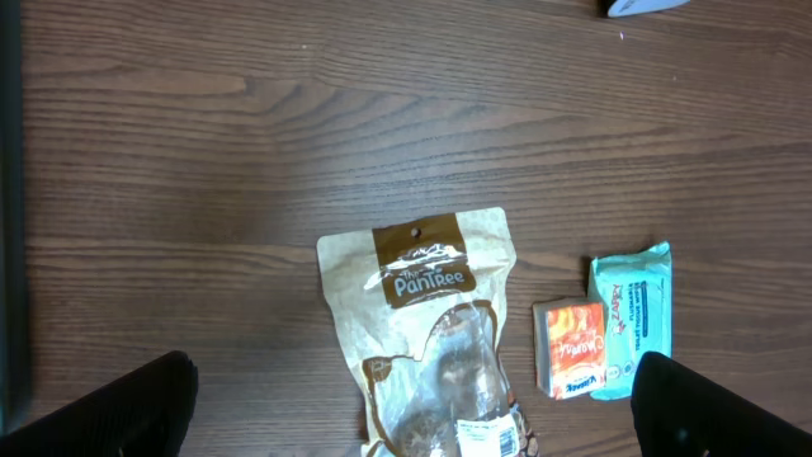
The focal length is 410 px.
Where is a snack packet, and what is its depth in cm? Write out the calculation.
Pixel: (415, 273)
Edges: (344, 353), (500, 333)
Size in pixels = √((500 - 344)² + (353 - 333)²) = 157 px
Physical size ≈ 12.7 cm
Depth = focal length × physical size / size in pixels = 410 × 12.7 / 157 = 33.2 cm
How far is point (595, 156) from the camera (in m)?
0.359
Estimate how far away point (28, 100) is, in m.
0.274
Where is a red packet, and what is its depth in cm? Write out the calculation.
Pixel: (571, 354)
Edges: (568, 300), (572, 396)
Size in pixels = √((572 - 568)² + (396 - 300)²) = 96 px
Physical size ≈ 7.9 cm
Depth = focal length × physical size / size in pixels = 410 × 7.9 / 96 = 33.7 cm
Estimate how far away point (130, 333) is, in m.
0.293
